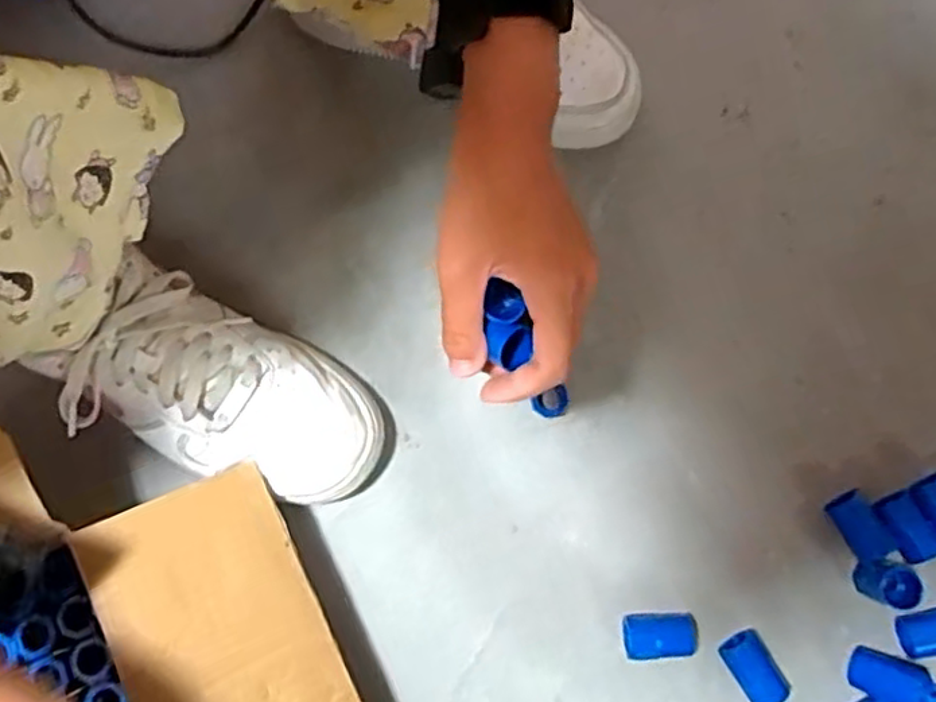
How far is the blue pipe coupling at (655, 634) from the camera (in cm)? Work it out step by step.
Endpoints: (621, 638), (698, 632)
Real size ~ 4.5 cm
Apparent size = sqrt((698 - 621)**2 + (638 - 632)**2) = 77 px
Focal length ~ 780 px
Depth = focal length * real size / apparent size = 780 * 4.5 / 77 = 45.6 cm
